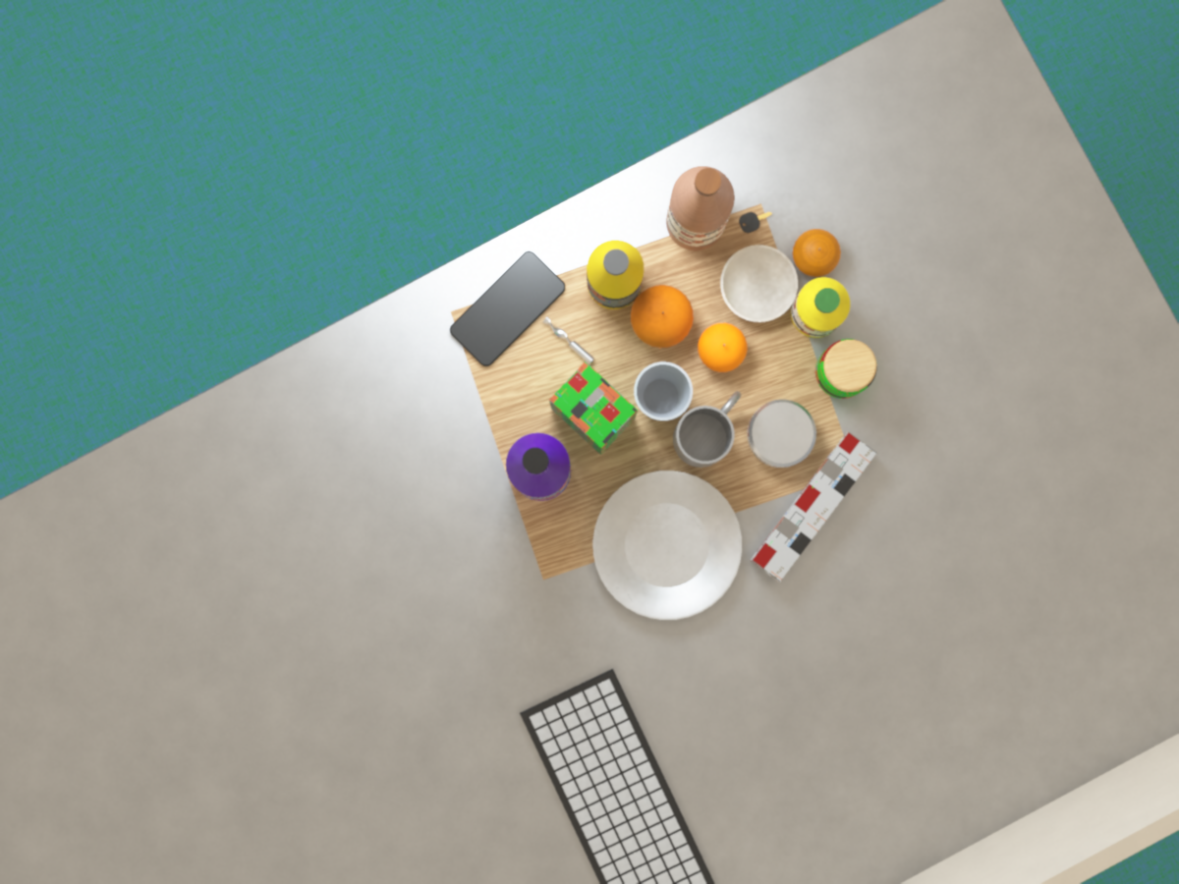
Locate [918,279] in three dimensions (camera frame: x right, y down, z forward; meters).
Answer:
(0.419, -0.207, 2.804)

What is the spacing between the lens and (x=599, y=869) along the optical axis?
108.32 inches

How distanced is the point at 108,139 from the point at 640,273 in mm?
1306

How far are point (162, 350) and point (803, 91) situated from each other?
127.4 centimetres

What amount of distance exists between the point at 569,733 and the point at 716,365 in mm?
496

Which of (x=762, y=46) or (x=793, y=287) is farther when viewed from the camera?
(x=762, y=46)

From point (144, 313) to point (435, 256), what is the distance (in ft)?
1.585

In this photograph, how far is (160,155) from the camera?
360.6 centimetres

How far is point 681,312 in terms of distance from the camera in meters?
2.734

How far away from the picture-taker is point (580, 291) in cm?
280.3

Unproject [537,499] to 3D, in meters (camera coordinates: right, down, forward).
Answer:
(-0.064, 0.071, 2.721)

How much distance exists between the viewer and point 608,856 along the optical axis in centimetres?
274.9

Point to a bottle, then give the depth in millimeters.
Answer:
(820, 307), 2665 millimeters

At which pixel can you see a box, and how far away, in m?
[592, 408], 2.636 m

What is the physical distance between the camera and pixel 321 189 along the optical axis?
3603 millimetres

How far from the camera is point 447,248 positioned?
359.8cm

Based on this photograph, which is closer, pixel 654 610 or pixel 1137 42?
pixel 654 610

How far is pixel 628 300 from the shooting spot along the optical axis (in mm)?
2736
